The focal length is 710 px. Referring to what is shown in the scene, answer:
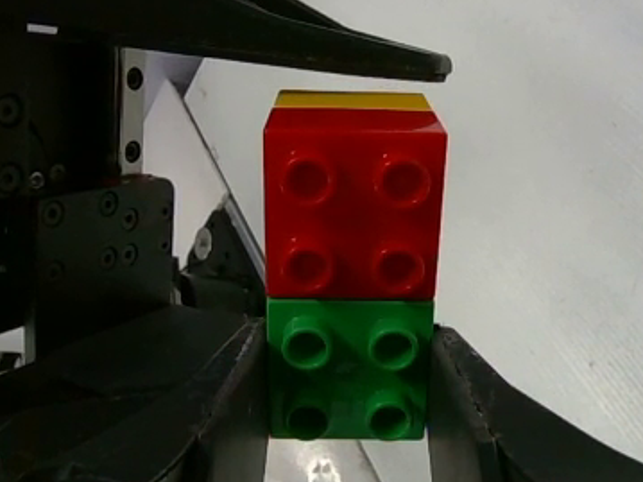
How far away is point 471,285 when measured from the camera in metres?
0.425

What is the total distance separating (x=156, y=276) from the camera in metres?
0.206

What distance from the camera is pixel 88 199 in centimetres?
18.0

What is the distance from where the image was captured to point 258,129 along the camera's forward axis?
618mm

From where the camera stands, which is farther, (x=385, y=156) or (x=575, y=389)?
(x=575, y=389)

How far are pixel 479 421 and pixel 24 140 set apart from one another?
0.120m

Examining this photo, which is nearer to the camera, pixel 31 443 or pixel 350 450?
pixel 31 443

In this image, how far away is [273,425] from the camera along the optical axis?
0.459 ft

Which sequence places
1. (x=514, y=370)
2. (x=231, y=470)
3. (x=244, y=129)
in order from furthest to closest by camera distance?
1. (x=244, y=129)
2. (x=514, y=370)
3. (x=231, y=470)

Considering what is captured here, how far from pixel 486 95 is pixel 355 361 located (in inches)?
13.00

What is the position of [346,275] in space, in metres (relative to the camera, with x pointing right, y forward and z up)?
(0.005, 0.130, -0.006)

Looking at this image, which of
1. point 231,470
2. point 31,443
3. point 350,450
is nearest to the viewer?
point 231,470

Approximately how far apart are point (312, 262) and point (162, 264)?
0.294 ft

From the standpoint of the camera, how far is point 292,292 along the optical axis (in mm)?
131

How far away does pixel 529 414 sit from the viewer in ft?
0.301

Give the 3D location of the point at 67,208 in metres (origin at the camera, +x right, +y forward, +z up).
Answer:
(-0.062, 0.175, 0.008)

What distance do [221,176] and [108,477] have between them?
59.7 centimetres

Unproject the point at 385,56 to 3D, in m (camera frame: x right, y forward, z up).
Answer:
(0.014, 0.151, 0.039)

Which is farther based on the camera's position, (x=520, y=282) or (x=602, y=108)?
(x=520, y=282)

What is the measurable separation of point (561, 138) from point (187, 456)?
1.152 feet

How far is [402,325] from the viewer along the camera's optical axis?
0.130 metres

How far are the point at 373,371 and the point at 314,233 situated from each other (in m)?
0.030

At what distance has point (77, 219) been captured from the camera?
0.178 meters
